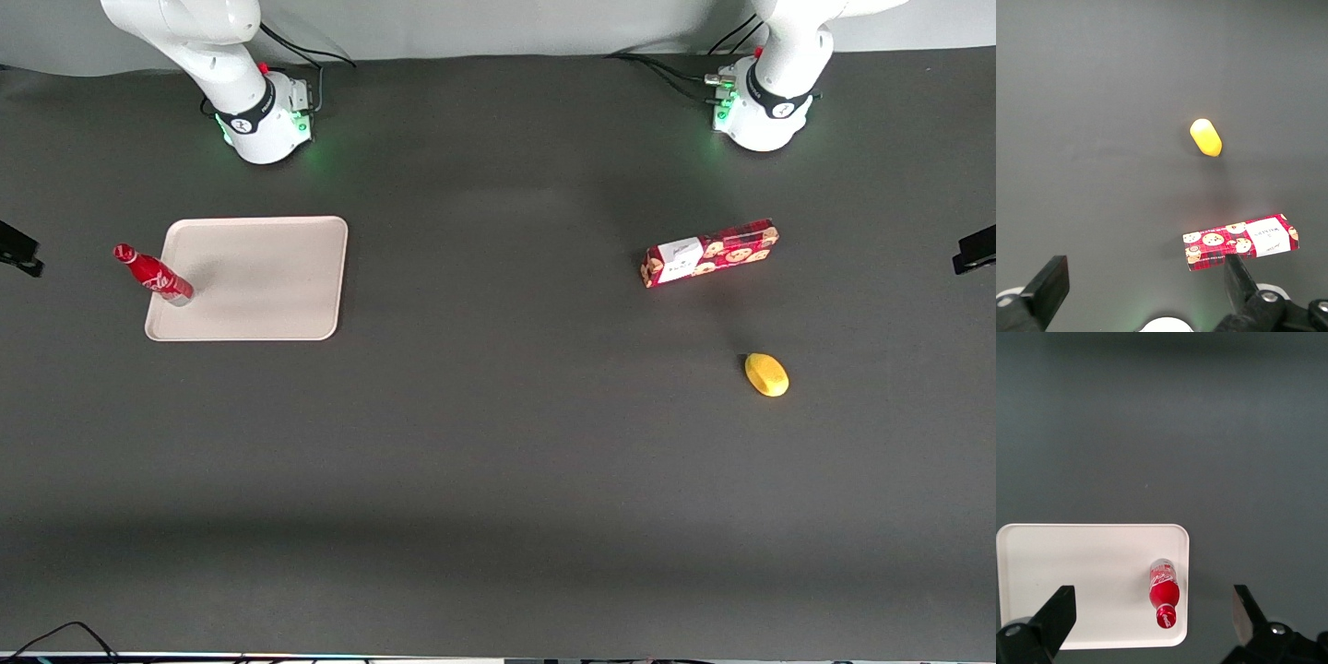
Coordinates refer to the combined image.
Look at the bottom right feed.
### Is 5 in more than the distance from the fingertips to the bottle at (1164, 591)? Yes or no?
No

